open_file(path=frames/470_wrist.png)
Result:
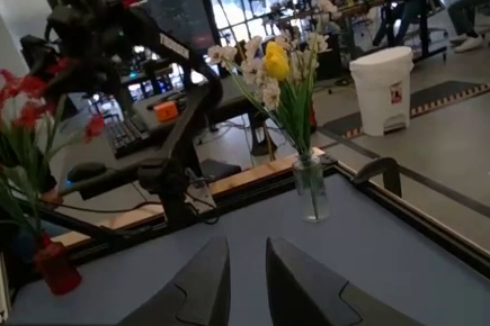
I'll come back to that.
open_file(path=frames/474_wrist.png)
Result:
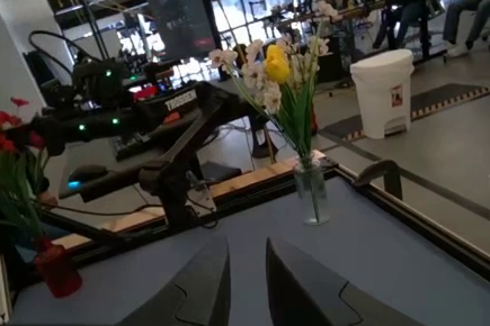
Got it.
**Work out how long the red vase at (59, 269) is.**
0.12 metres.

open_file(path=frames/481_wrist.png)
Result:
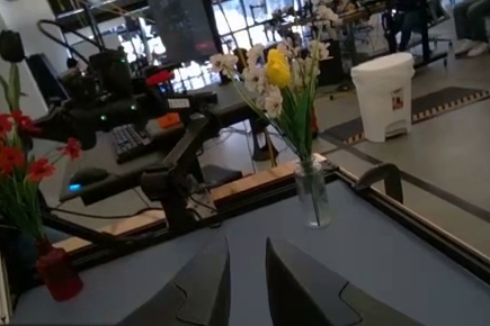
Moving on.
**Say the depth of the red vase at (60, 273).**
0.69 metres.

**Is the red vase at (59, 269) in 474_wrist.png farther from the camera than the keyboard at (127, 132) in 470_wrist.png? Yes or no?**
No.

